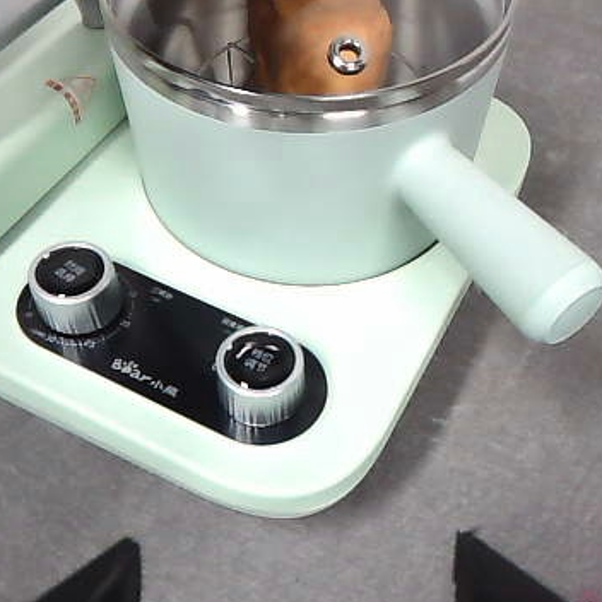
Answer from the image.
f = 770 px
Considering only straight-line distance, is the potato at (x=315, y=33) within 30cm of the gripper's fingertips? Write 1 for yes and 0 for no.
1
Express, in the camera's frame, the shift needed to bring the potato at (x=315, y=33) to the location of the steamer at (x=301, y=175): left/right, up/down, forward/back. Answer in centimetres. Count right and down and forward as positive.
-0.5, +5.7, -1.4
